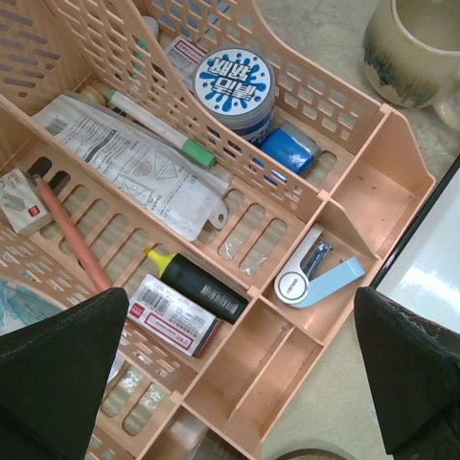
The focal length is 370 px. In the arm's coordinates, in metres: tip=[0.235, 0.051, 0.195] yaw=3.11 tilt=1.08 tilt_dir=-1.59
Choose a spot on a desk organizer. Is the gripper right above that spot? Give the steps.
Desk organizer: at (19, 52)
Where the gripper would land: (246, 308)
Error right in the image ≈ -0.176 m
Error up in the image ≈ 0.191 m
Image right, in the arm's axes = (cos(yaw), sin(yaw)) = (cos(3.11), sin(3.11)) = (-1.000, 0.032)
Image up, in the arm's axes = (-sin(yaw), cos(yaw)) = (-0.032, -1.000)
Move = error right × image right + error up × image up = -0.176 × (-1.000, 0.032) + 0.191 × (-0.032, -1.000) = (0.170, -0.197) m
Target = tip + move = (0.235, 0.051) + (0.170, -0.197) = (0.405, -0.146) m
Length of the move = √(0.170² + (-0.197)²) = 0.260 m
Lined up (within 0.02 m)? 0.260 ≥ 0.02, so no
